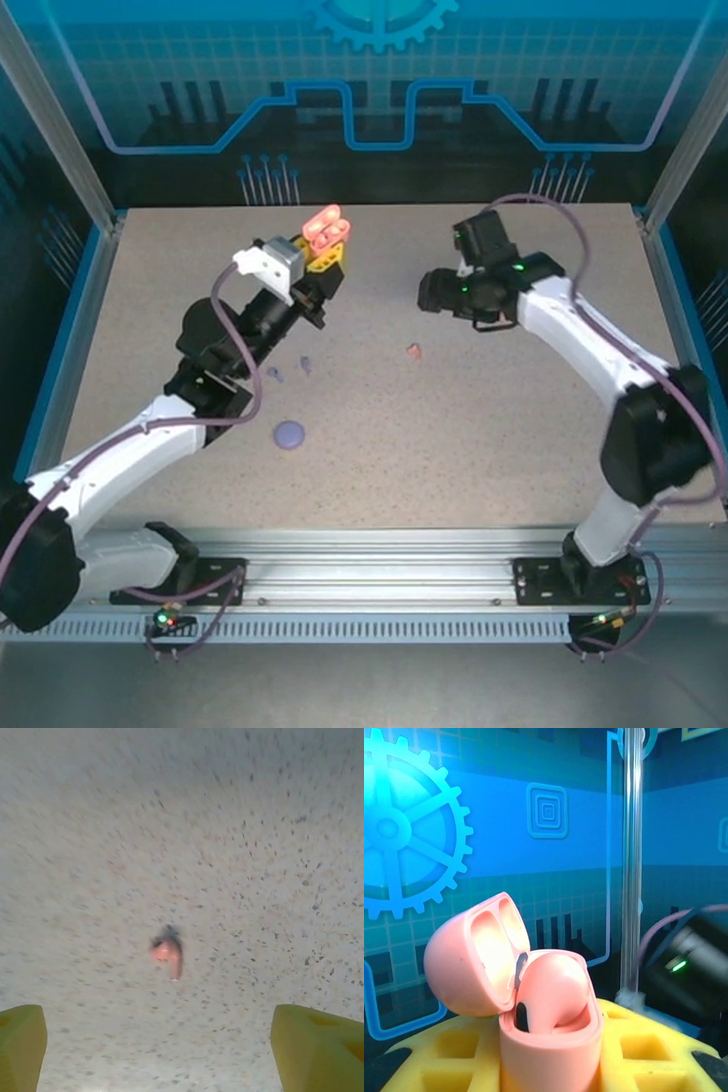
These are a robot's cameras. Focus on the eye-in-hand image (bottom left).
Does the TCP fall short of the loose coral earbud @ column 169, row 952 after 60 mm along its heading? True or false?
true
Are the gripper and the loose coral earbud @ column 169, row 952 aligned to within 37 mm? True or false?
false
